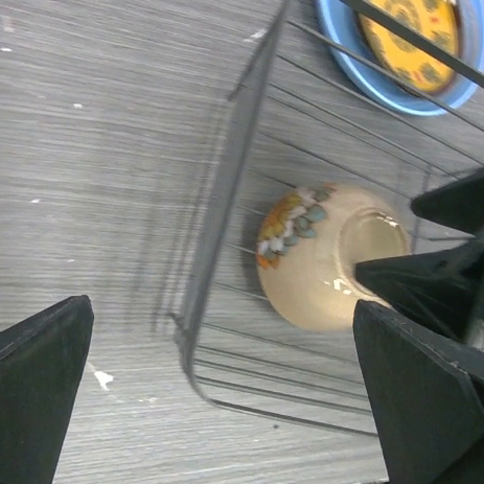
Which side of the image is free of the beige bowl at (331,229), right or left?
left
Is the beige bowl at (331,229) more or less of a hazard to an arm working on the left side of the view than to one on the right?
less
